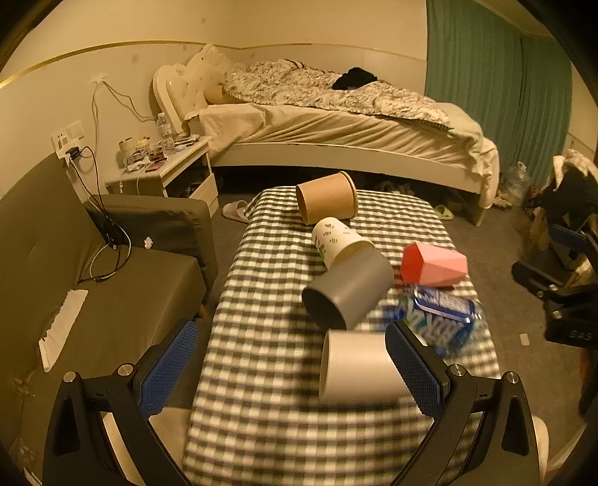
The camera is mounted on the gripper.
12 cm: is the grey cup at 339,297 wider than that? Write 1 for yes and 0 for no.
0
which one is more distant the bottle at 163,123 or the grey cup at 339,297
the bottle
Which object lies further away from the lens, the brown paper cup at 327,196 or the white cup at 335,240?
the brown paper cup
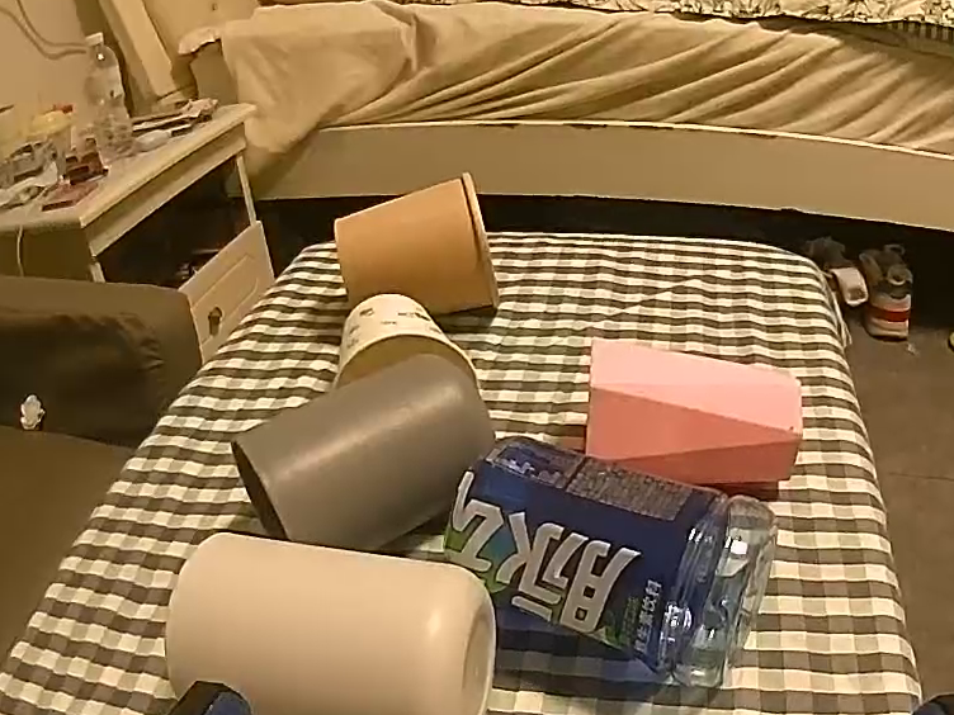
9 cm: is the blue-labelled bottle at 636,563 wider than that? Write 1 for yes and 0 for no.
0
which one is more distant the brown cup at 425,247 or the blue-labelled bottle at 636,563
the brown cup
